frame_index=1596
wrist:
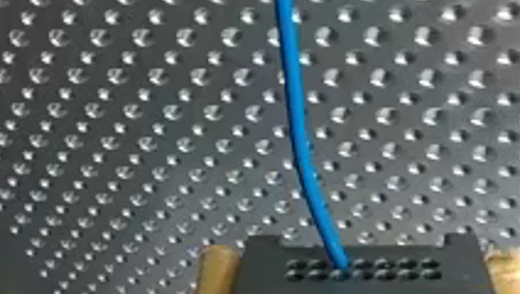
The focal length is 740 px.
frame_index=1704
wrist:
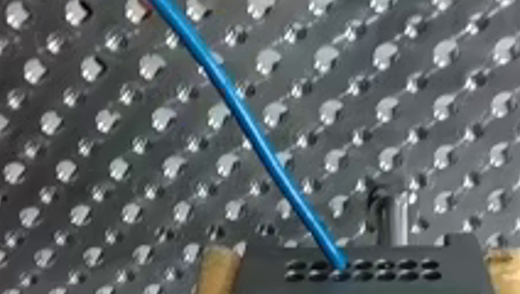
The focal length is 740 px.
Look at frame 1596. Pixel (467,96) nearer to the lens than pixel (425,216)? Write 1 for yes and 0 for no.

1

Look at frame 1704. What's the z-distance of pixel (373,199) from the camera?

Pixel (373,199) appears at a camera distance of 27.1 centimeters.

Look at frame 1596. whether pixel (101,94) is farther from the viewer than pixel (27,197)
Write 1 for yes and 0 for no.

0

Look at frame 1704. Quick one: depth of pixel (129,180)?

Looking through the camera, pixel (129,180) is about 28.4 centimeters away.

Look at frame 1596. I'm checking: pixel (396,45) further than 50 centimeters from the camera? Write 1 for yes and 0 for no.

0

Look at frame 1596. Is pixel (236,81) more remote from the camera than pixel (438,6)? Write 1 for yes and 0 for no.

1

